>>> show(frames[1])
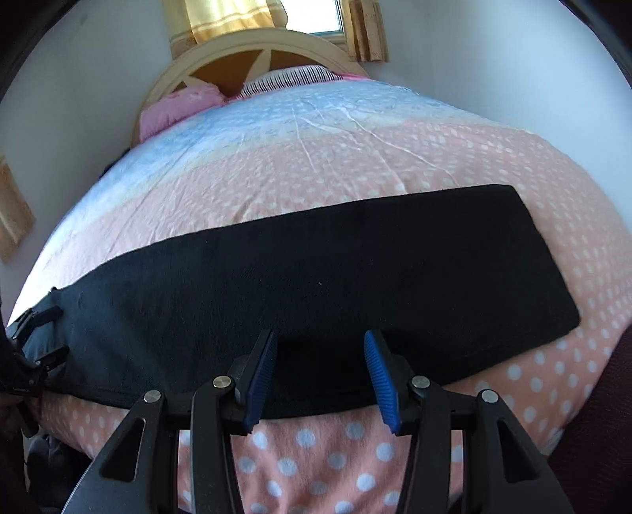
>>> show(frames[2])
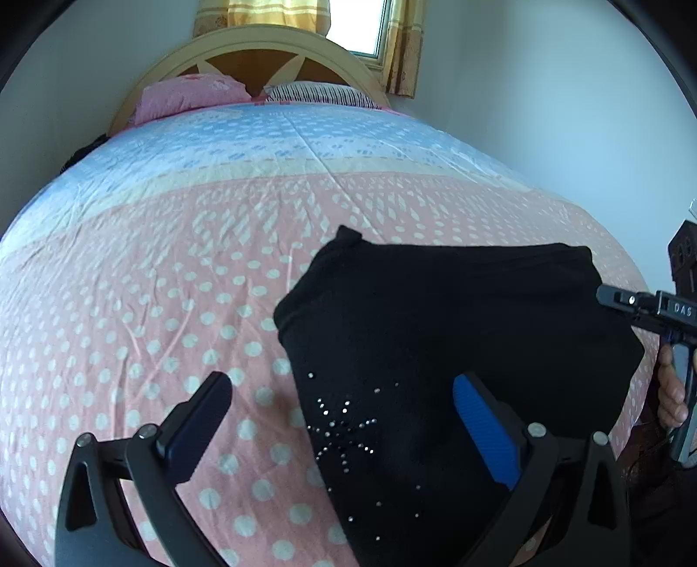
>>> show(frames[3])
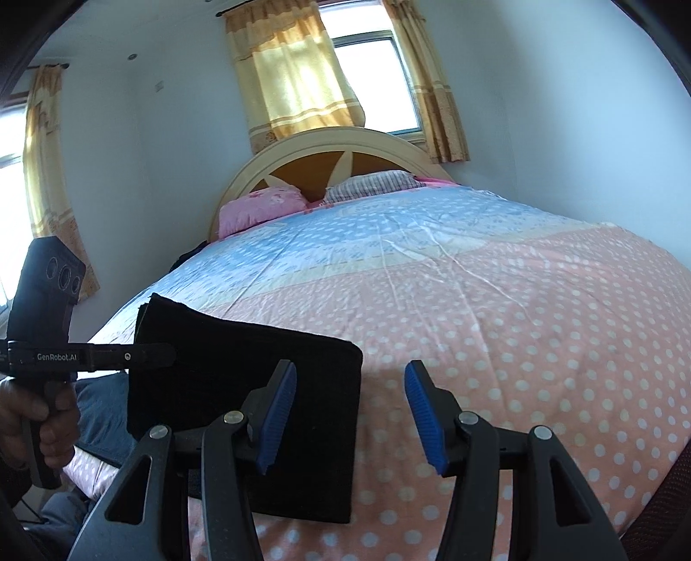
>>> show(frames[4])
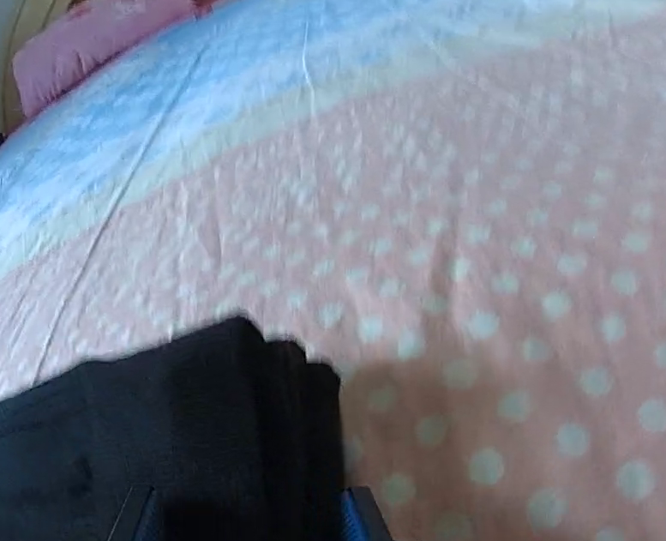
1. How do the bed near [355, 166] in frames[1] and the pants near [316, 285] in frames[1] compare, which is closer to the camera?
The pants
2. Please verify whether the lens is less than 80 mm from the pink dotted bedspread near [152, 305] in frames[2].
Nope
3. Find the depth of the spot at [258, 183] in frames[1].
253 mm
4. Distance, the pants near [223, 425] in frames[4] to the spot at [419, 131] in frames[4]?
214 mm
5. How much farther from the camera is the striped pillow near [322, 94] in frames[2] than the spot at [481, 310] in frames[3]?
882 mm
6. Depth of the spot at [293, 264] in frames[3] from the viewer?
608 mm
